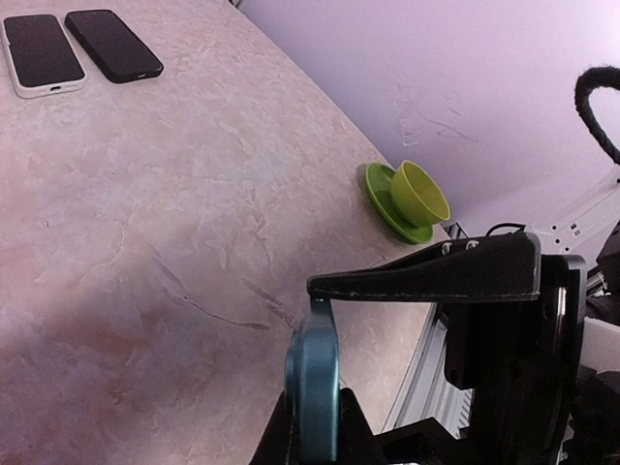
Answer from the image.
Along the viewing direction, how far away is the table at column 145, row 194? ~10.1 in.
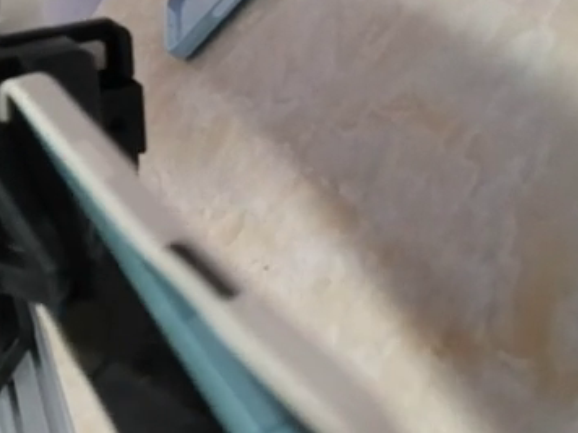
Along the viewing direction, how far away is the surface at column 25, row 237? ~7.6 in.
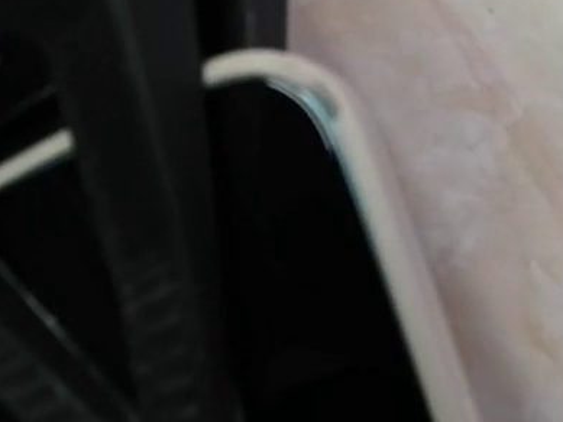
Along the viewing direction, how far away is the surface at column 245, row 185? ~3.4 in.
